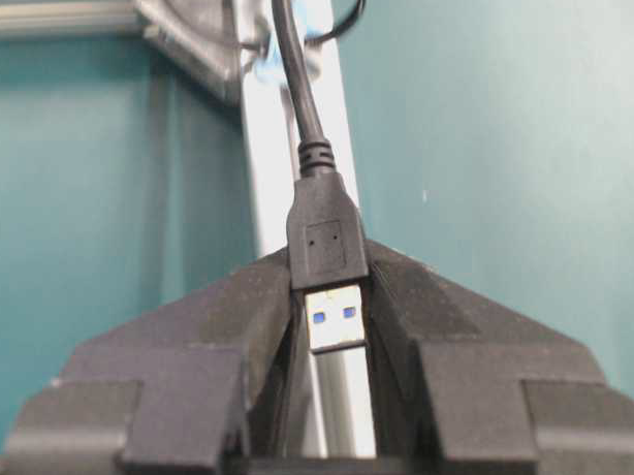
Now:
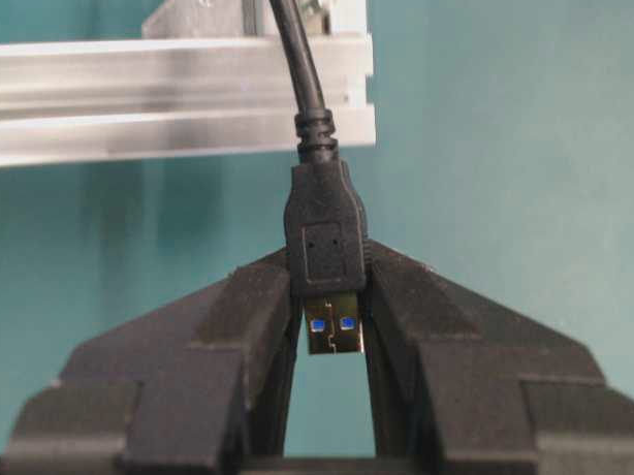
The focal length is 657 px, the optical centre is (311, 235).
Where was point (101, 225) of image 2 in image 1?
out of view
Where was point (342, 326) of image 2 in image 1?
moved
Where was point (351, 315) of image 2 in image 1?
moved
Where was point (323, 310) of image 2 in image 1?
moved
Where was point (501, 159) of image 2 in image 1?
out of view
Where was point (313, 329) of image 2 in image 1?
moved
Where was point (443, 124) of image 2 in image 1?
out of view
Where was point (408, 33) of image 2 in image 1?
out of view
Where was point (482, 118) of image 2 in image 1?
out of view
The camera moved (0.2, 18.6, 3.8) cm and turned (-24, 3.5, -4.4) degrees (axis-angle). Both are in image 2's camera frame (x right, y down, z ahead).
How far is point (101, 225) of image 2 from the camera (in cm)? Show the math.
In image 1: out of view, so can't triangulate
Depth by eye ≈ 19.9 cm
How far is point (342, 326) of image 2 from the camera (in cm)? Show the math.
In image 1: it moved, so can't triangulate
Depth by eye ≈ 11.9 cm
